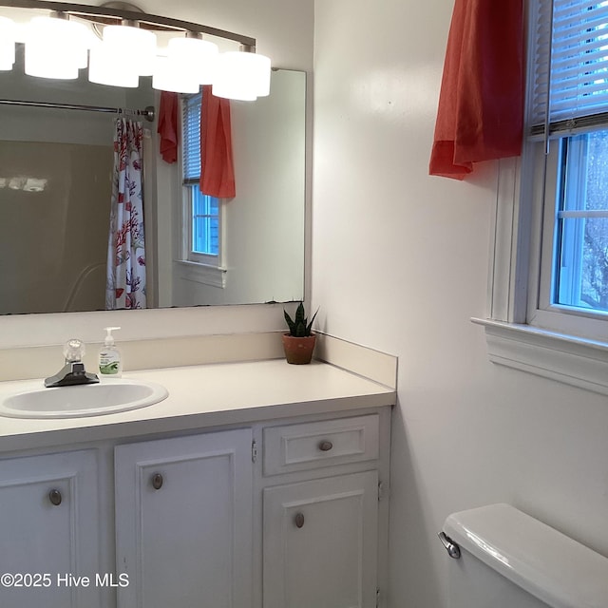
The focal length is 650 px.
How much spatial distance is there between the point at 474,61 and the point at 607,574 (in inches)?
39.3

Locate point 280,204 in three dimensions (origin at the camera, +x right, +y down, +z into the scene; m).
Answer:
(-0.08, -0.35, 2.27)

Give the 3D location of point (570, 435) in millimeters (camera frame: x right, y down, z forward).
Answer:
(527, 260, 1281)

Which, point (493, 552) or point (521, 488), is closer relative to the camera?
point (493, 552)

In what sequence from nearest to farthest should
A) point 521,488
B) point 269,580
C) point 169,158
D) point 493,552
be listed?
1. point 493,552
2. point 521,488
3. point 269,580
4. point 169,158

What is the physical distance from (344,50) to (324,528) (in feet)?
4.79

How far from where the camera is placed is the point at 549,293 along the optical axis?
136cm

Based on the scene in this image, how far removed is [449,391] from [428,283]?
283mm

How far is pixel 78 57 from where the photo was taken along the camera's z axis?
6.25 ft

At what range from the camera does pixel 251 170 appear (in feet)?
7.30

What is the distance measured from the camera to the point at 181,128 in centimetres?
207

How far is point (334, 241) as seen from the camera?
2.16 metres

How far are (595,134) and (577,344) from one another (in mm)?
409

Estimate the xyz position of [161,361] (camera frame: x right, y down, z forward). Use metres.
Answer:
(-0.47, 0.19, 2.13)

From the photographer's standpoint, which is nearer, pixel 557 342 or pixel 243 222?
pixel 557 342

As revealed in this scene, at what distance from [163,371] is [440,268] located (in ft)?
3.16

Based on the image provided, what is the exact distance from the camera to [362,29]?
1.95m

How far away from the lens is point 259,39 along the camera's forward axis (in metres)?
2.19

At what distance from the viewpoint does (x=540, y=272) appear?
54.3 inches

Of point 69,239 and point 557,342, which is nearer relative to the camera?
point 557,342

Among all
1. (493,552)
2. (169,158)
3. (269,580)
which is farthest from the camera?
(169,158)

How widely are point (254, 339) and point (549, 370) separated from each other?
1.16 m

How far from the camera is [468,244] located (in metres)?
1.54
